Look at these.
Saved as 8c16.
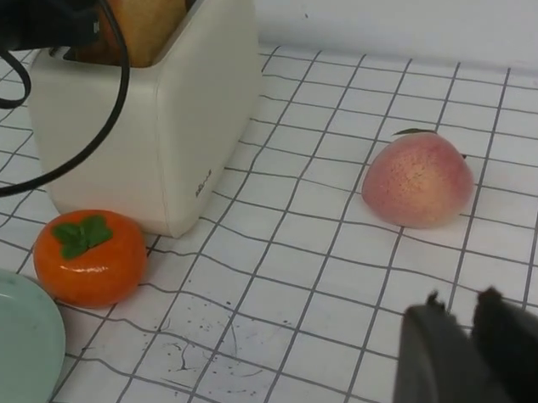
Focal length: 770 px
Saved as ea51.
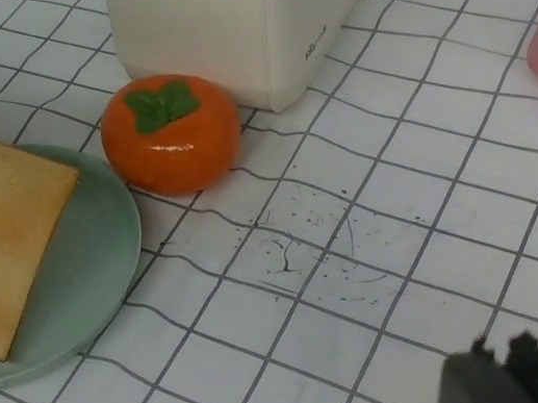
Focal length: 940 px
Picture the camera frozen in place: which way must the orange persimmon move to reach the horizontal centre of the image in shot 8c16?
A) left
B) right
B) right
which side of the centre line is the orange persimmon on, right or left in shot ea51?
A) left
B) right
A) left
